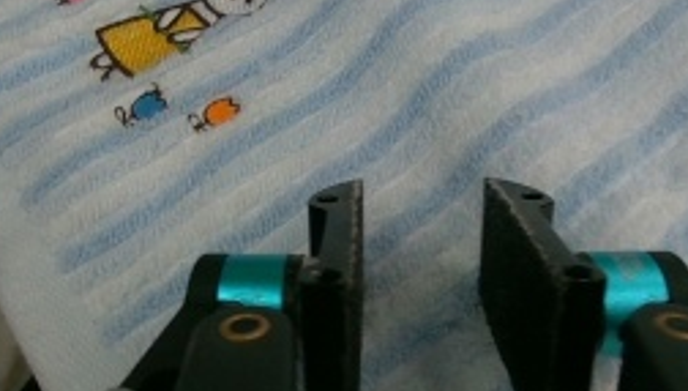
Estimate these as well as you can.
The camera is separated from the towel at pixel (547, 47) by 16.3 cm.
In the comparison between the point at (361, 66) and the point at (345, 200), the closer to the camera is the point at (345, 200).
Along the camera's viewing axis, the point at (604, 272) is 7.0 cm out.
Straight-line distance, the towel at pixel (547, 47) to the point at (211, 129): 9.5 cm.
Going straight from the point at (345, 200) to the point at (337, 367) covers 3.0 cm.
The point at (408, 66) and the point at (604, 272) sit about 10.2 cm from each other.
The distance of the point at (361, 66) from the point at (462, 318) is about 7.7 cm.
